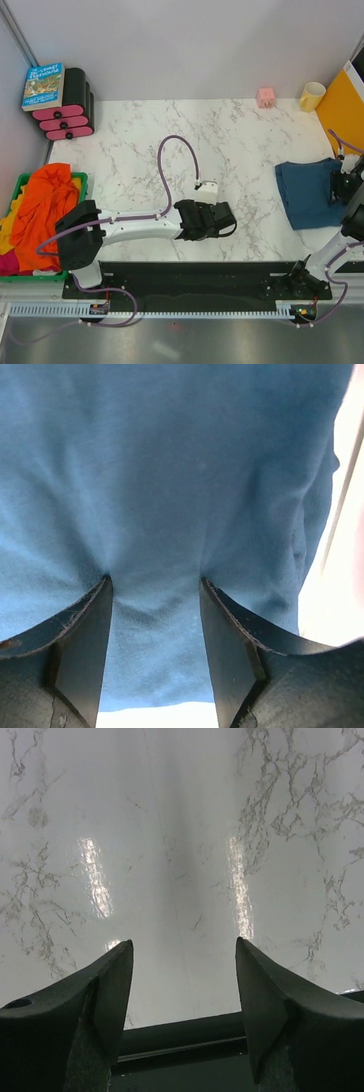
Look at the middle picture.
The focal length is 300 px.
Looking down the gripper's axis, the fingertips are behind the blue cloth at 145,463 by 0.032 m.
